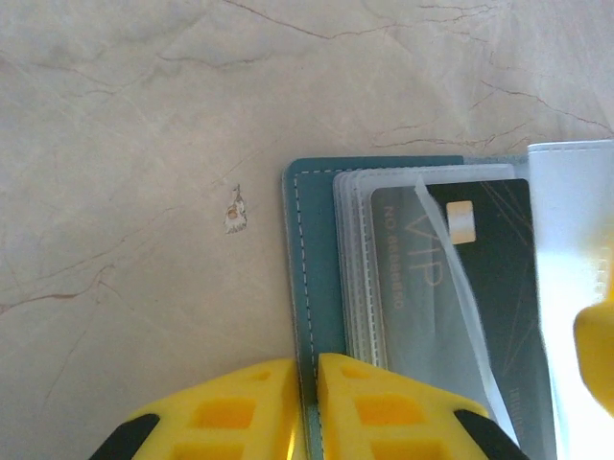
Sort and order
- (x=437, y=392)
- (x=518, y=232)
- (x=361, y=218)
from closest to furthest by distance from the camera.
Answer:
(x=437, y=392)
(x=361, y=218)
(x=518, y=232)

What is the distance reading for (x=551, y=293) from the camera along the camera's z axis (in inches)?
4.63

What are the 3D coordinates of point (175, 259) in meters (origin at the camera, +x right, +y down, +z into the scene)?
(-0.028, 0.006, 0.084)

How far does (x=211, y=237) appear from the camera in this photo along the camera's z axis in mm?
87

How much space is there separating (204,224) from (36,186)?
3.4cm

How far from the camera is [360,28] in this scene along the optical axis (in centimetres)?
10.6

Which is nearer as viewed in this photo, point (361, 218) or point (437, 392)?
point (437, 392)

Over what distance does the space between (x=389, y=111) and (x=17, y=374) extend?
4.25 inches

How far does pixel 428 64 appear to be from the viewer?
115 millimetres

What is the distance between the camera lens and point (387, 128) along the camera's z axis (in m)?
0.108

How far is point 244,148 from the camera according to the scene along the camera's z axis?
0.299ft

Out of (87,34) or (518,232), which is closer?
(87,34)

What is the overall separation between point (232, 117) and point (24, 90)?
0.042 meters

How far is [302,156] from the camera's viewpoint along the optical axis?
0.097m

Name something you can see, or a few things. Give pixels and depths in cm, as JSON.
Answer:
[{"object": "card holder", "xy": [314, 251], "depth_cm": 9.3}, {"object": "desk", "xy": [145, 134], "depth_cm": 8.2}, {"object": "dark card", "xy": [480, 288], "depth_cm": 10.3}]

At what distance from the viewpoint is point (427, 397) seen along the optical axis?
0.067 meters

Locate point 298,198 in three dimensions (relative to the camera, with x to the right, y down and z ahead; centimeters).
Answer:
(-0.1, -0.8, 9.2)
